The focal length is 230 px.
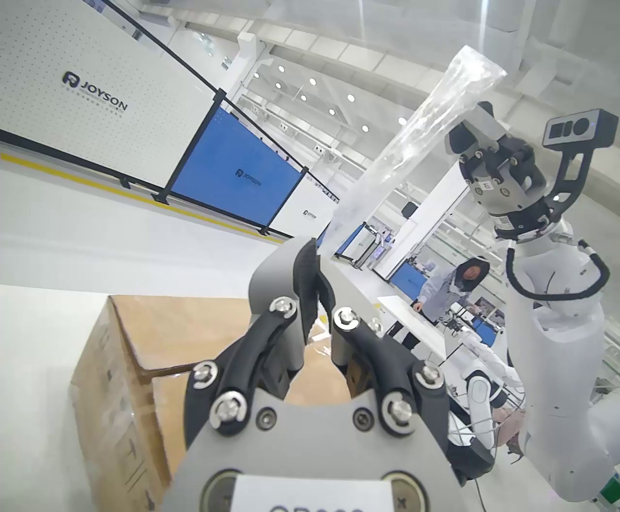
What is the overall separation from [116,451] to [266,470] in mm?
246

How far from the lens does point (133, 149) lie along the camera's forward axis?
5.730 feet

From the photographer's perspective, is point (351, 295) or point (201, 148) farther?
point (201, 148)

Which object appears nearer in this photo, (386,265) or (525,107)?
(525,107)

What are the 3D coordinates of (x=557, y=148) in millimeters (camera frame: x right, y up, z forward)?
(283, 126, 247)

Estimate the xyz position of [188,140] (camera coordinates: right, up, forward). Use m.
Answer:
(-1.113, 1.004, 1.962)

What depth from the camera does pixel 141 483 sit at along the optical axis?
15.8 centimetres

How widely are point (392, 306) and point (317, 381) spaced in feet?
5.182

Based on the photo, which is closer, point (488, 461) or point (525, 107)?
point (488, 461)

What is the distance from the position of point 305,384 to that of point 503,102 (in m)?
5.943

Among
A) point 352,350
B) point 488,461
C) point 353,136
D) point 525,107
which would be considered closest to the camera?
point 352,350

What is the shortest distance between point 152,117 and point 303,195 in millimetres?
1991

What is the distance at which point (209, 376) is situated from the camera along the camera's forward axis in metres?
0.069

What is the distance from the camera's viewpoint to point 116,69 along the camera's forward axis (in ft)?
4.604

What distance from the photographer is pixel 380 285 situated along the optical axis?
562.6 centimetres

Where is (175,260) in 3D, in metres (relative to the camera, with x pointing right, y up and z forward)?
(-0.997, -0.031, 1.611)

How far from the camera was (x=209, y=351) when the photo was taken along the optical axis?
0.248 metres

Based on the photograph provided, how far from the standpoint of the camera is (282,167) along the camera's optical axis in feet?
9.242

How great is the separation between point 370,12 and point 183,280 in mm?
6295

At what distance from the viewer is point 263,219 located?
10.330ft

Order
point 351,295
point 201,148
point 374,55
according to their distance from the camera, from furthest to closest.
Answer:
point 374,55 → point 201,148 → point 351,295

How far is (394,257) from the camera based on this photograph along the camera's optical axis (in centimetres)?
599.8

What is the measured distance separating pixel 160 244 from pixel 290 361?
1910 millimetres
